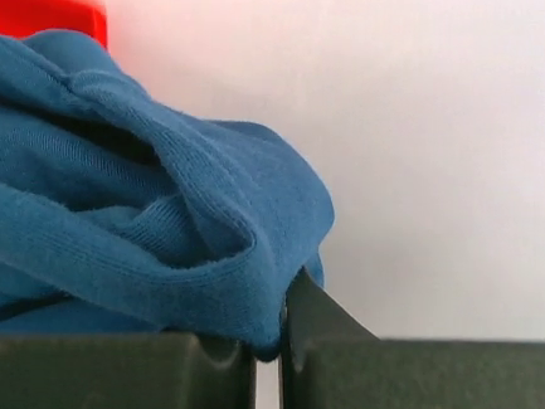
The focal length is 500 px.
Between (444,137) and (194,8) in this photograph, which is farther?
(194,8)

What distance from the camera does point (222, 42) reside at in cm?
37.6

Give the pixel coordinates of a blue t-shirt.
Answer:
(122, 201)

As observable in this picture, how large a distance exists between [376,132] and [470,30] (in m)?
0.083

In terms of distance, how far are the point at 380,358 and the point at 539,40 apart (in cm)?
30.6

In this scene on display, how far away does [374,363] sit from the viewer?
3.3 cm

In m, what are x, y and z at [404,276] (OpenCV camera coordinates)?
(0.088, 0.047, 0.331)

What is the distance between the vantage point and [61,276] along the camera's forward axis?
0.304 ft

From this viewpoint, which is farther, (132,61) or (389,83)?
(132,61)

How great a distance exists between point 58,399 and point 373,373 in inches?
0.80

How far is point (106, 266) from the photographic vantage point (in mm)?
91

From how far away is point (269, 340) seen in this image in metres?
0.075

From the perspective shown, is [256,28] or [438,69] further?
[256,28]

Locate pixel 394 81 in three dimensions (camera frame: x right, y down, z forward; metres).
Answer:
(0.078, -0.079, 0.314)

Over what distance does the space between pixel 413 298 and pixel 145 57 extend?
0.315 m

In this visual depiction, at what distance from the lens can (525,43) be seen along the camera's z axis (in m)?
0.283

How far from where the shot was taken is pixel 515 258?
30.3cm

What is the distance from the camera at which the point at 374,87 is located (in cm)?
32.0
